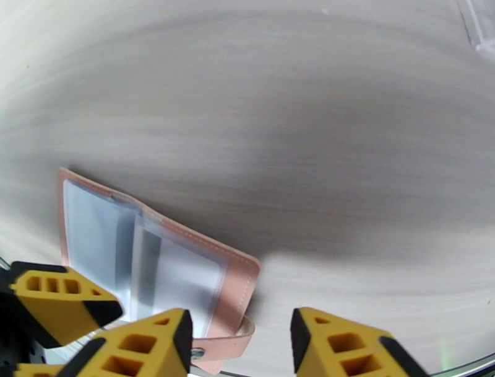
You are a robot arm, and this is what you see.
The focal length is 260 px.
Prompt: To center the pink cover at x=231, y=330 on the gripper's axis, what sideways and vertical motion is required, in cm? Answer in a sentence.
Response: Correction is 1.2 cm left and 6.0 cm down.

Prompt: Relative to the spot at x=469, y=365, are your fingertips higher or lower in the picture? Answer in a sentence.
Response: The fingertips are higher in the picture.

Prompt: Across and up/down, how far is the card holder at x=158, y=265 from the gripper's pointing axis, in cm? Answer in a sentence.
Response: The gripper should go 5.7 cm left and 2.5 cm down.

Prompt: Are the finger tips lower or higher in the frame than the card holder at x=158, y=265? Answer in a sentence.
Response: The finger tips are lower in the frame.

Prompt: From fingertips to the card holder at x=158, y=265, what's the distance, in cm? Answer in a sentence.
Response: It's 8.4 cm.

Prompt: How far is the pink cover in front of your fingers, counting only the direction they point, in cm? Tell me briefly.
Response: 3.3 cm more.

